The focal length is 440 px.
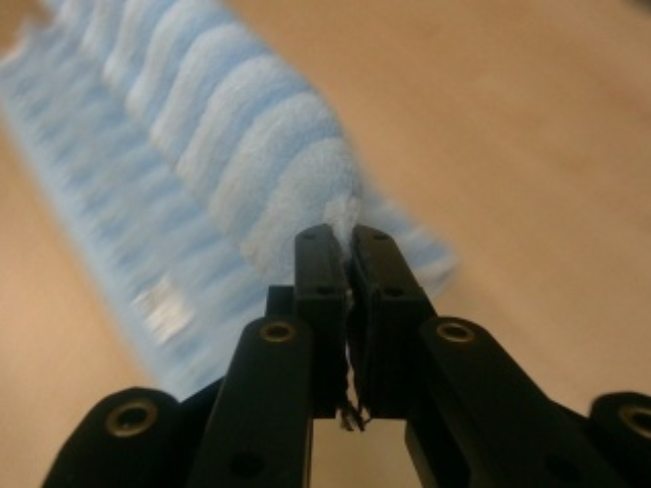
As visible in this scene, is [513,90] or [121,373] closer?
[121,373]

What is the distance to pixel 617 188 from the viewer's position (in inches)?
10.53

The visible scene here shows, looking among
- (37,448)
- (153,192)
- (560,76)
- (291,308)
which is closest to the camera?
(291,308)

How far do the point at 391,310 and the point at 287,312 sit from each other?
20mm

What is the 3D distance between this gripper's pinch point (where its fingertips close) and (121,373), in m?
0.139

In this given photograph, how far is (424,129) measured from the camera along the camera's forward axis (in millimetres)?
268

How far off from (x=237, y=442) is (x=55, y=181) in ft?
0.749

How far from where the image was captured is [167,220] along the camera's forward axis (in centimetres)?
22.1

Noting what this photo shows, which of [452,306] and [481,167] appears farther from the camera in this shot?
[481,167]

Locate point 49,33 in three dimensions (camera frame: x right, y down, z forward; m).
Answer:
(-0.171, -0.131, 0.261)

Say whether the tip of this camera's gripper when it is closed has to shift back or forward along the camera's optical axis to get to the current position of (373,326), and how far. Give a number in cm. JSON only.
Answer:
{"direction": "back", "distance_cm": 3.3}

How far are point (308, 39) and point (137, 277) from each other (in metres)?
0.185

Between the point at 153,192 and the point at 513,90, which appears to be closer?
the point at 153,192

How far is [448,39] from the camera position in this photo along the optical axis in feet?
0.976

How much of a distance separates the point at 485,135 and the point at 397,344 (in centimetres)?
22.4

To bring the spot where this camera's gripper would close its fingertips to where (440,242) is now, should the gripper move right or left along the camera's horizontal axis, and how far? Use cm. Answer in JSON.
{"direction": "right", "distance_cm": 6.0}

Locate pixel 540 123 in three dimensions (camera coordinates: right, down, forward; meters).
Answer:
(0.131, -0.074, 0.279)

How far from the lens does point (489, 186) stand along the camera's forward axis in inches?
10.15

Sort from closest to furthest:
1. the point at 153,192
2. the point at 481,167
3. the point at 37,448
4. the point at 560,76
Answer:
the point at 37,448 < the point at 153,192 < the point at 481,167 < the point at 560,76

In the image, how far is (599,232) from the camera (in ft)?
0.835

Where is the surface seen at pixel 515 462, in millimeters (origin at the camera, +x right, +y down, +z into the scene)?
(21, 24, 49)

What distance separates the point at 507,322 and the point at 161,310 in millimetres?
172

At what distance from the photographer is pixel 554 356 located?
0.740 feet

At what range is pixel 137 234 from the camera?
219mm

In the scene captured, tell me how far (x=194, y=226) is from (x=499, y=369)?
7.19 inches

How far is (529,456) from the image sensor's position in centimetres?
5.0

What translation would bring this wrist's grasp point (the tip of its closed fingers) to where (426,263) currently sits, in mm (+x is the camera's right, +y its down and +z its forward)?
(51, 4, 121)
